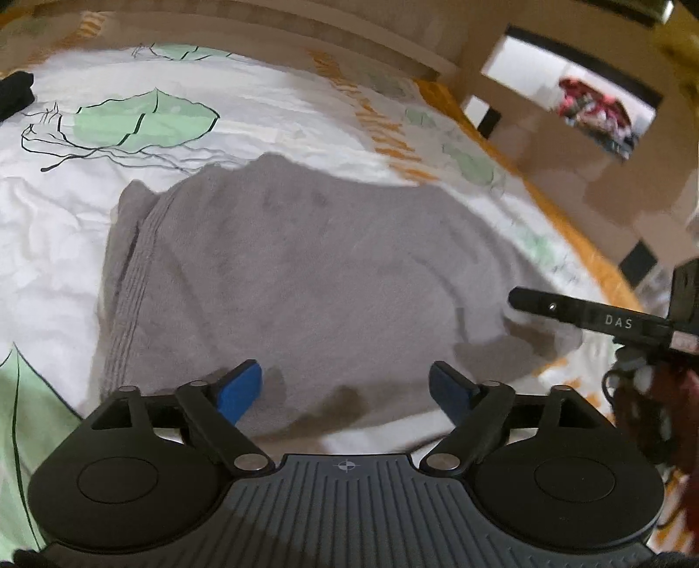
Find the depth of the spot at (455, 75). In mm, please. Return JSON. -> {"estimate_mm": 1088}
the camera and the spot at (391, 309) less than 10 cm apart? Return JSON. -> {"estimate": false}
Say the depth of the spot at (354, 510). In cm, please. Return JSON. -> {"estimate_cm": 5}
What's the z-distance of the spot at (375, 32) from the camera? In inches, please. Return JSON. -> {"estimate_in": 36}
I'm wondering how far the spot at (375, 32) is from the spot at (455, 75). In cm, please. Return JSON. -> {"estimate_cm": 40}
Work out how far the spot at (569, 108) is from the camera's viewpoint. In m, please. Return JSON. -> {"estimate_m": 1.07}
